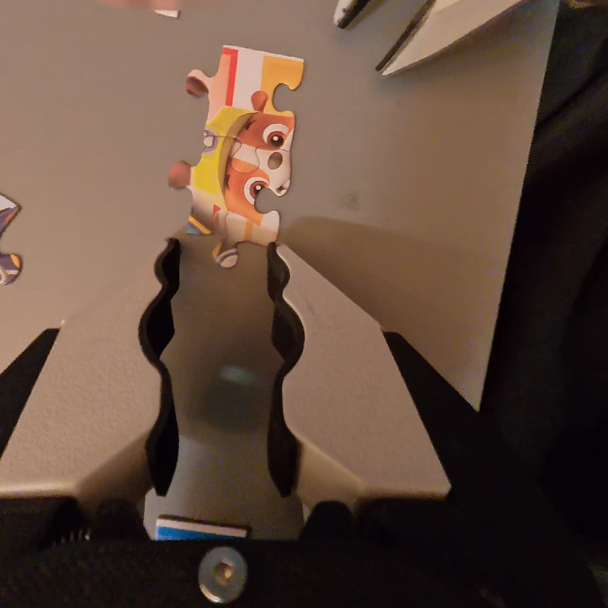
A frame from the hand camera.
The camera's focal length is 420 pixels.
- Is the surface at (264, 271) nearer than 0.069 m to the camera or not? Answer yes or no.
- No.
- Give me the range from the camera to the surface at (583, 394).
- 0.175 m.
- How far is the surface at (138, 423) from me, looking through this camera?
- 0.069 m.
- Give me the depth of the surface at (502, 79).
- 0.181 m.
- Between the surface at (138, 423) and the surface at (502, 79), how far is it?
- 0.190 m.
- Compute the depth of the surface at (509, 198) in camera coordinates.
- 0.178 m.
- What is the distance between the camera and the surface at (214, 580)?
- 0.050 m.
